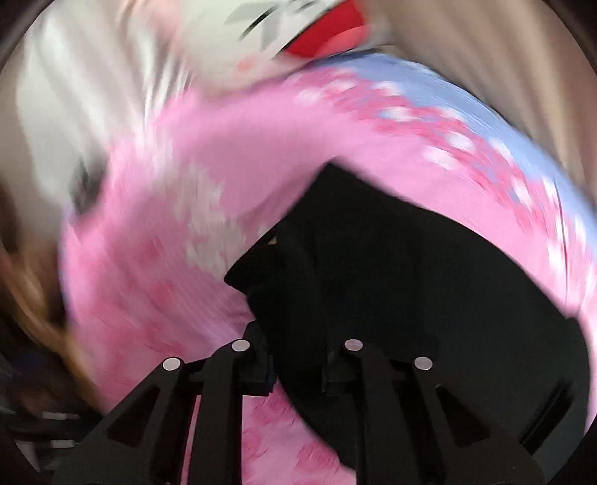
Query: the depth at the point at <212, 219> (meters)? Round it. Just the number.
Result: 0.13
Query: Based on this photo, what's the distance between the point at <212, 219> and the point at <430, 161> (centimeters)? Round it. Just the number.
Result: 16
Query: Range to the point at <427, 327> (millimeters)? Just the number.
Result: 112
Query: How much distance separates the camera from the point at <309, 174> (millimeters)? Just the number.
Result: 143
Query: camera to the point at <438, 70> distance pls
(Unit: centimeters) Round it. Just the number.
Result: 18
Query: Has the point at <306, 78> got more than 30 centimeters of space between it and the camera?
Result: no
